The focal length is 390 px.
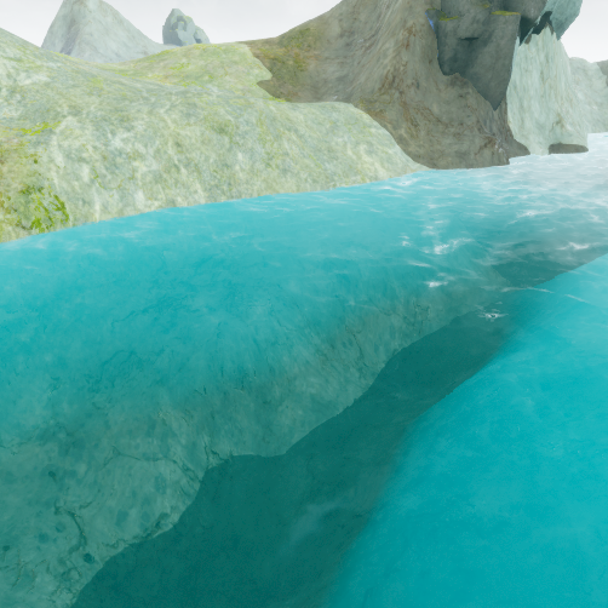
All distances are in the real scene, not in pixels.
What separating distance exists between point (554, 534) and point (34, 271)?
15.4 m

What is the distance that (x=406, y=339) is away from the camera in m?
17.6

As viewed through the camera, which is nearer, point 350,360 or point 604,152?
point 350,360

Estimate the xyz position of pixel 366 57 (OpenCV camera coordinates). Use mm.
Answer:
(4642, -17882, 28149)

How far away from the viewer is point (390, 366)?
1690 centimetres

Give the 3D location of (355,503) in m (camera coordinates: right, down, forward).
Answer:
(1.43, 5.41, 10.34)

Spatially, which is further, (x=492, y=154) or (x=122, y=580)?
(x=492, y=154)

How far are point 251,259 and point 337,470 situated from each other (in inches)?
341

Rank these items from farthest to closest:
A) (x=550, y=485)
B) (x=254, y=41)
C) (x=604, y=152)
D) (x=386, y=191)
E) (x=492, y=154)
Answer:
(x=604, y=152), (x=254, y=41), (x=492, y=154), (x=386, y=191), (x=550, y=485)

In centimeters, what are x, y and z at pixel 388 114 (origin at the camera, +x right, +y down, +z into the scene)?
(537, -1188, 2417)

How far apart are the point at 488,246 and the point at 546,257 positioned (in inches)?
187

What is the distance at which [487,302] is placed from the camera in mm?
18114

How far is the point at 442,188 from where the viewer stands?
22.5m

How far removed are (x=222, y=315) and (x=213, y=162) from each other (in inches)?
311

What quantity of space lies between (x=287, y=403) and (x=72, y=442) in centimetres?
650

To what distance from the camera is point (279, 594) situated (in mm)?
10588

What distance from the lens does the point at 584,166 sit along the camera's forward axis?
2793 centimetres

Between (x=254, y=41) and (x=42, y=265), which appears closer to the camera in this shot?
(x=42, y=265)

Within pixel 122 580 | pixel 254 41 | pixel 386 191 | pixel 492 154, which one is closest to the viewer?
pixel 122 580

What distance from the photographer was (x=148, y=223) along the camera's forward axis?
51.7 feet

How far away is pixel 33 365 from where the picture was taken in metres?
12.2

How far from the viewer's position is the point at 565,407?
7281 mm

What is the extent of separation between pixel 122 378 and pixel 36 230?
592 centimetres
